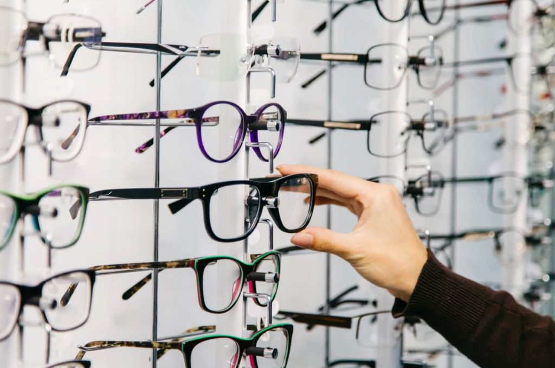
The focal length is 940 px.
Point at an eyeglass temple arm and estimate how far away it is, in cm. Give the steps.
Position in the image: (126, 270)
Opposite edges: (60, 299), (193, 258)
Apparent size = √((193 - 60)² + (299 - 258)²) = 139 px
Physical size ≈ 9.9 cm
Depth = focal length × physical size / apparent size = 940 × 9.9 / 139 = 66.9 cm
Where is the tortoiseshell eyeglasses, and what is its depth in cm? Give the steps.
Position in the image: (207, 277)
Opposite edges: (68, 287), (277, 277)
Apparent size = √((277 - 68)² + (287 - 277)²) = 209 px
Physical size ≈ 15.5 cm
Depth = focal length × physical size / apparent size = 940 × 15.5 / 209 = 69.7 cm
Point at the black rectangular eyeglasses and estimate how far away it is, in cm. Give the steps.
Position in the image: (235, 202)
Opposite edges: (75, 203), (314, 203)
Apparent size = 314 - 75 = 239 px
Physical size ≈ 17.6 cm
Depth = focal length × physical size / apparent size = 940 × 17.6 / 239 = 69.2 cm
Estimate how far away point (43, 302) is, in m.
0.597
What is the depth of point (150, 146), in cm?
74.2
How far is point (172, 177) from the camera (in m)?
0.774
